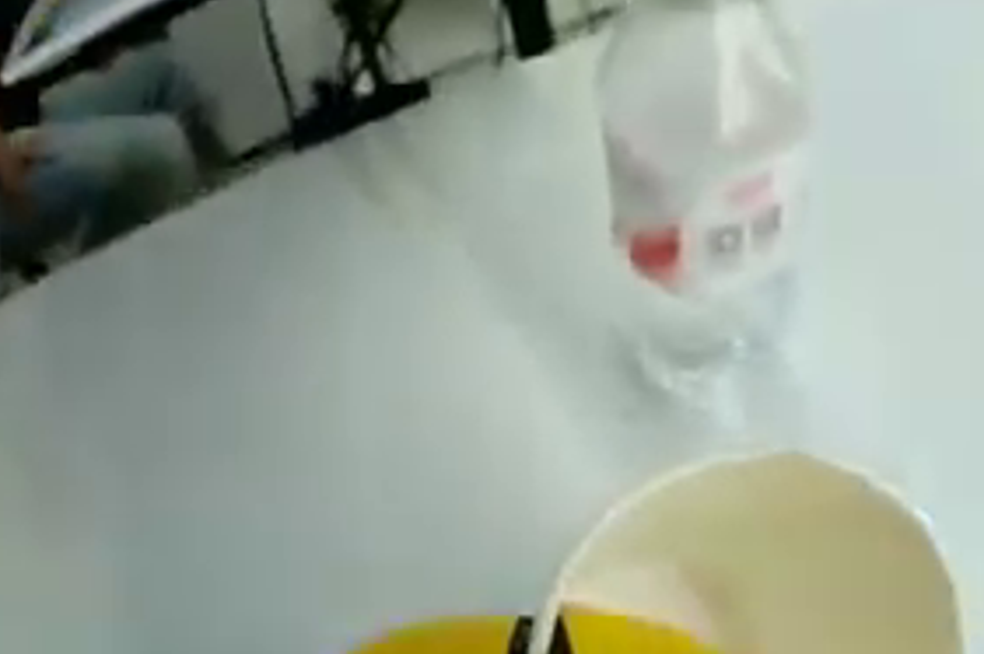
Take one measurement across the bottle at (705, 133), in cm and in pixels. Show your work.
Physical size ≈ 5.4 cm
Endpoints: (607, 144), (806, 123)
Size in pixels = √((806 − 607)² + (144 − 123)²) = 200 px
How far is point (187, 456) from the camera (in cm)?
28.4
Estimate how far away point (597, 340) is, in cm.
29.1
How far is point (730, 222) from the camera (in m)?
0.193
